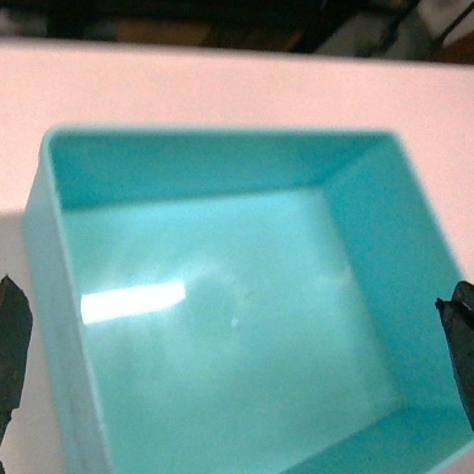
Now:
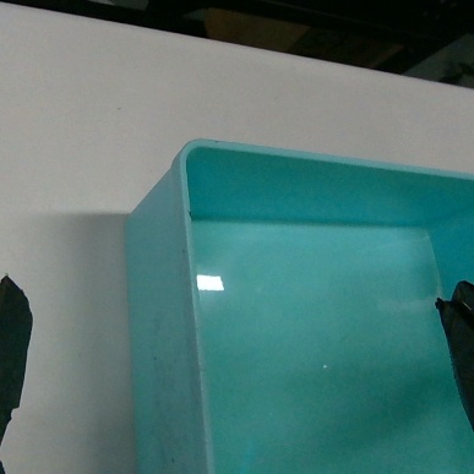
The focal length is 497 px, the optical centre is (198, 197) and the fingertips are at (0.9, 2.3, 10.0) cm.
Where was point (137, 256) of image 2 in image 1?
[33, 248]
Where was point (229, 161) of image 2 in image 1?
[97, 145]
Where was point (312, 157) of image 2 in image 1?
[179, 132]
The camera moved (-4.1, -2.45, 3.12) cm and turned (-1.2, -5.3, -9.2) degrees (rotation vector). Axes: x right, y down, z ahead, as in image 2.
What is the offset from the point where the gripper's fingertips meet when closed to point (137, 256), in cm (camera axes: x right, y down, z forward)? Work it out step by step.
In image 1: (33, 248)
Lens distortion: small
Corrected for the turn = (33, 248) rotated by (1.2, 5.3, 9.2) degrees = (78, 214)
Shift in x = 78 - 137 = -59 px
Pixels from centre = 78 - 198 = -120 px
Depth = (focal length · move right - pixels from centre · move ahead) / shift = (497 · (-4.1) - (-120) · 3.12) / (-59) = (-2037.7 - (-374.4)) / (-59) = -1663.3 / (-59) = 28.2 cm
Right of the camera = (x - centre x) · depth / focal length = (137 - 198) · 28.2 / 497 = -3.5 cm
Down from the camera = (y - centre y) · depth / focal length = (256 - 197) · 28.2 / 497 = 3.3 cm
Offset = (right, down, depth) - fingertips = (-3.5, 3.3, 28.2) - (0.9, 2.3, 10.0) = (-4.4, 1.0, 18.2) cm
Between the fingers? no
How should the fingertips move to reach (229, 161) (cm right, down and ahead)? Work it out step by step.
In image 1: (97, 145)
Lens distortion: small
Corrected for the turn = (97, 145) rotated by (1.2, 5.3, 9.2) degrees = (154, 124)
Shift in x = 154 - 229 = -75 px
Pixels from centre = 154 - 198 = -44 px
Depth = (focal length · move right - pixels from centre · move ahead) / shift = (497 · (-4.1) - (-44) · 3.12) / (-75) = (-2037.7 - (-137.28)) / (-75) = -1900.42 / (-75) = 25.3 cm
Right of the camera = (x - centre x) · depth / focal length = (229 - 198) · 25.3 / 497 = 1.6 cm
Down from the camera = (y - centre y) · depth / focal length = (161 - 197) · 25.3 / 497 = -1.8 cm
Offset = (right, down, depth) - fingertips = (1.6, -1.8, 25.3) - (0.9, 2.3, 10.0) = (0.7, -4.1, 15.3) cm
Between the fingers? no
